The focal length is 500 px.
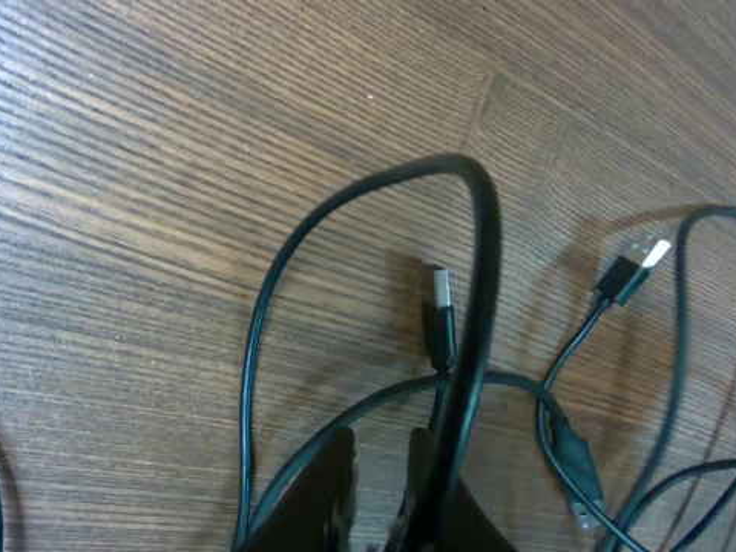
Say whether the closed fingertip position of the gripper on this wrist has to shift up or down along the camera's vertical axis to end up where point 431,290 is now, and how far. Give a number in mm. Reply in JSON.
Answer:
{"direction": "up", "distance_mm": 29}

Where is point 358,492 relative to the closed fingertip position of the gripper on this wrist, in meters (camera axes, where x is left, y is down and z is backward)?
(0.006, 0.039, -0.073)

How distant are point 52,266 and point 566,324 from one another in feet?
0.569

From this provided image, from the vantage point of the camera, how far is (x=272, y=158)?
5.63 inches

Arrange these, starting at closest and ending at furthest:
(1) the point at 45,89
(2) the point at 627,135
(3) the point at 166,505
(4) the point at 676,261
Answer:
(1) the point at 45,89 → (3) the point at 166,505 → (2) the point at 627,135 → (4) the point at 676,261

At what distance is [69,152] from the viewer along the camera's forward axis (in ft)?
0.407

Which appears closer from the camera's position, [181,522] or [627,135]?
[181,522]

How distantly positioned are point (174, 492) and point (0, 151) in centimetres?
10.0

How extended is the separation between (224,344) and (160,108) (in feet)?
0.216

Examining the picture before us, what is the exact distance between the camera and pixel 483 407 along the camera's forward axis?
0.604ft

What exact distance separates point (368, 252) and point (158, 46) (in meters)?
0.080

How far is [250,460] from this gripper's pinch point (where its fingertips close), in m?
0.070

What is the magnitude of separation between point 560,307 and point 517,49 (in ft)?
0.316

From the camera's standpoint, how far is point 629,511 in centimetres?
22.5

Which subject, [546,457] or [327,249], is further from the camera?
[546,457]

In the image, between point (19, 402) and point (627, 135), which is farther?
point (627, 135)

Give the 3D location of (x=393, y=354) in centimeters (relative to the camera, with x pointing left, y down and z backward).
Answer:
(-0.9, 2.6, -16.6)

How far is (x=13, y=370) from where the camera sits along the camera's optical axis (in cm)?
12.5

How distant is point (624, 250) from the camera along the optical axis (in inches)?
7.97

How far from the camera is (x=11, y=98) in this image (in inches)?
4.65

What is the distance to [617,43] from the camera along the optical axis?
18.7cm

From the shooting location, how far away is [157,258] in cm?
13.5

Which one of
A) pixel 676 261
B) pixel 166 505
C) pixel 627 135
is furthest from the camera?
pixel 676 261

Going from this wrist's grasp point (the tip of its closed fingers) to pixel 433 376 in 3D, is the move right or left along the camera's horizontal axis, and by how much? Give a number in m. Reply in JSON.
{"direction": "right", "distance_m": 0.020}

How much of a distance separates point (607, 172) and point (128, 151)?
0.169 m

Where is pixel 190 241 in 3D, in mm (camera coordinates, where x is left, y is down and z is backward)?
(48, -9, -137)

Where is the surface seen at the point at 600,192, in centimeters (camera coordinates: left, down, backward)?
(-9.2, -3.3, -19.3)
